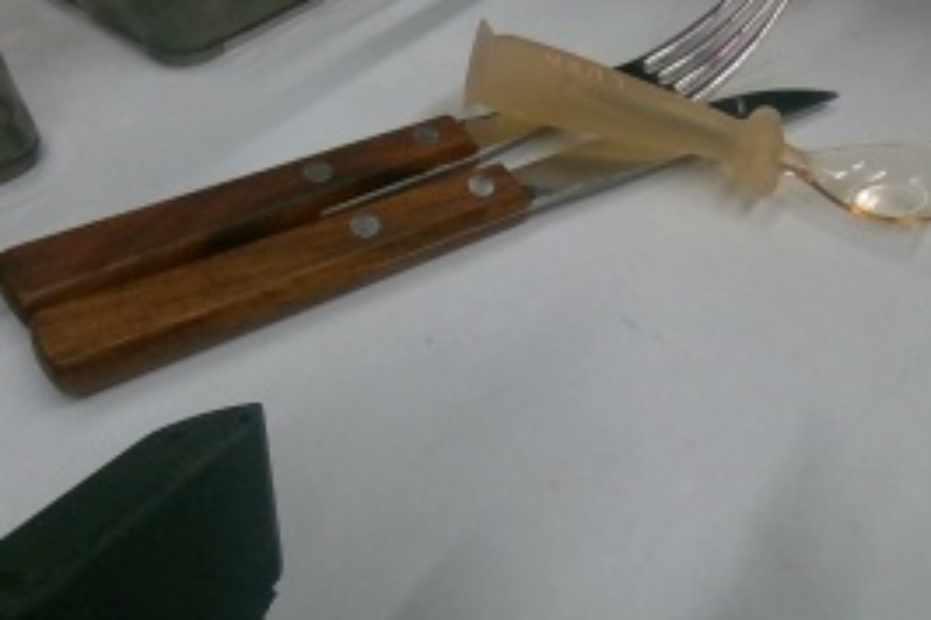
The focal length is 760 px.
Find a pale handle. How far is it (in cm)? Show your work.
Location: (533, 82)
Edge pixels: (472, 66), (777, 157)
Span in pixels = sqrt((777 - 472)**2 + (157 - 66)**2) = 318 px
True span ~ 7.6 cm
Distance = focal length * true span / span in pixels = 760 * 7.6 / 318 = 18.2 cm
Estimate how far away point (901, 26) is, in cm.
25.8
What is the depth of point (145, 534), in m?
0.062
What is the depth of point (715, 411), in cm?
15.2
